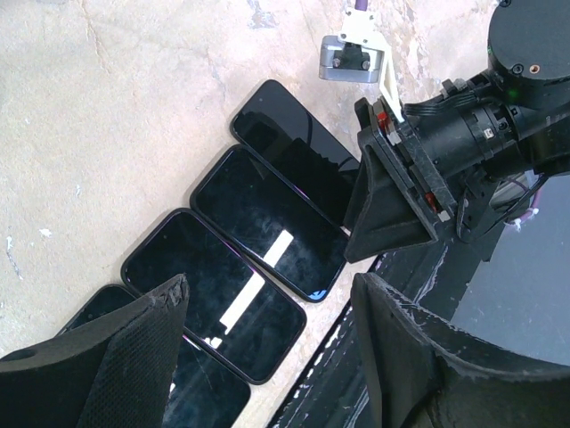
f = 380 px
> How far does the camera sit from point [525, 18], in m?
0.186 m
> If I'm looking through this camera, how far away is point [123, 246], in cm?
29.4 cm
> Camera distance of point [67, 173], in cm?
28.5 cm
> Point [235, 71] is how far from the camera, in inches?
14.0 in
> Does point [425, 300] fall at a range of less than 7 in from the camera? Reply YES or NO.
NO
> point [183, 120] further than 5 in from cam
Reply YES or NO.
YES
